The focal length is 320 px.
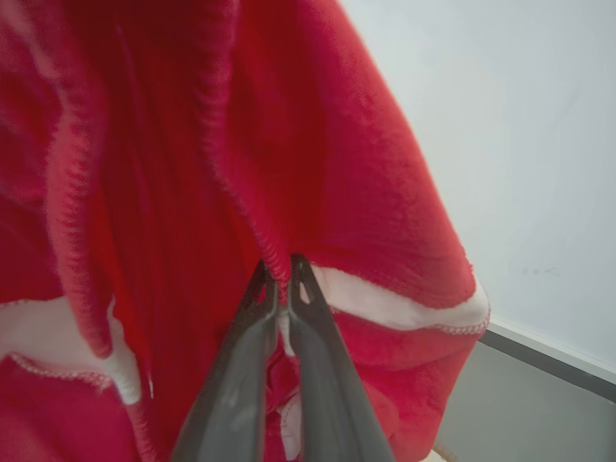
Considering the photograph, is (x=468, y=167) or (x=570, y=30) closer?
(x=570, y=30)

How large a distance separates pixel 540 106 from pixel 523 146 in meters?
0.06

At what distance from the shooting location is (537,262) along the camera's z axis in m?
0.53

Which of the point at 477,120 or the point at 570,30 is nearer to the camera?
the point at 570,30

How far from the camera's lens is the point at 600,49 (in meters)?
0.39

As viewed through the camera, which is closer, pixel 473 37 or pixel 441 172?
pixel 473 37

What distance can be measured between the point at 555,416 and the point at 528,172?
420mm

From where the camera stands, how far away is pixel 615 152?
1.365 feet

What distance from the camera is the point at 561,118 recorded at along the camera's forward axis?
0.44m

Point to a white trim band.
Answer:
[391,304]

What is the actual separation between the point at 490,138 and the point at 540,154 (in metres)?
0.07

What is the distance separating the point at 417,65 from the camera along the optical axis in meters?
0.53

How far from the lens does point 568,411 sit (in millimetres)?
531

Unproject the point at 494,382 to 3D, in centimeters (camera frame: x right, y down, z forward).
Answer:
(35.9, 28.9, 60.0)

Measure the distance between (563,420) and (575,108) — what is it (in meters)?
0.50

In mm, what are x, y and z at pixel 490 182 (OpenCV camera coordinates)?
(298, -81, 532)

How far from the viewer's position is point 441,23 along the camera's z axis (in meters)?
0.49

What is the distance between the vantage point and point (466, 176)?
0.55m
